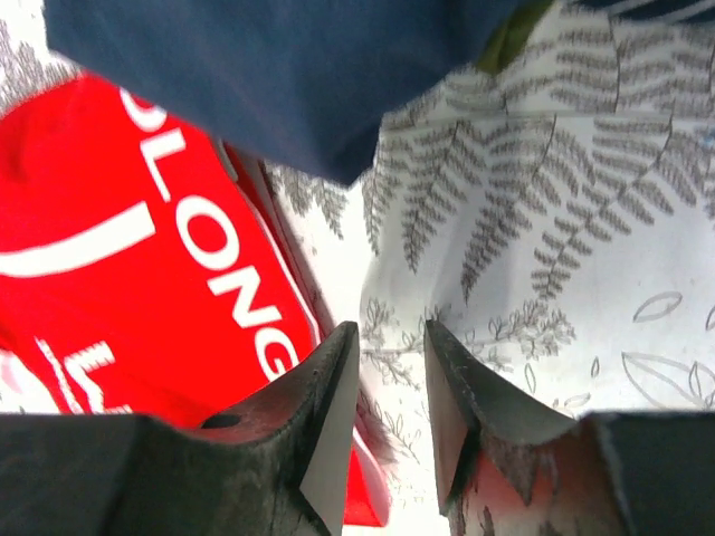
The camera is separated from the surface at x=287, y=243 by 16 cm.
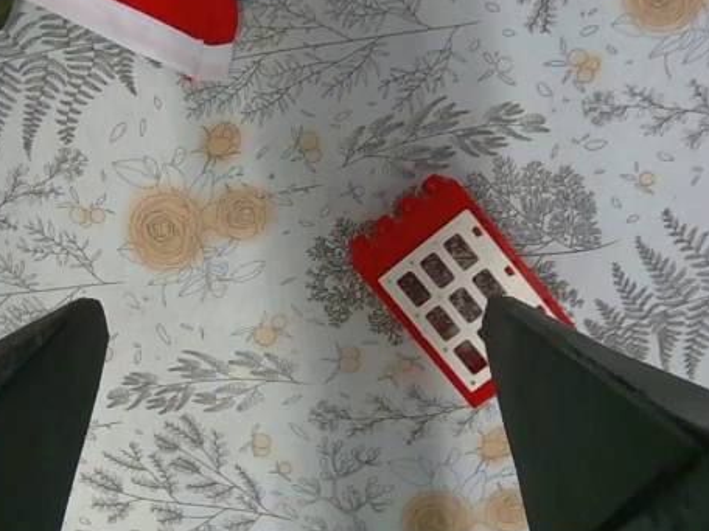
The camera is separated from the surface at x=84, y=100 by 34 cm.
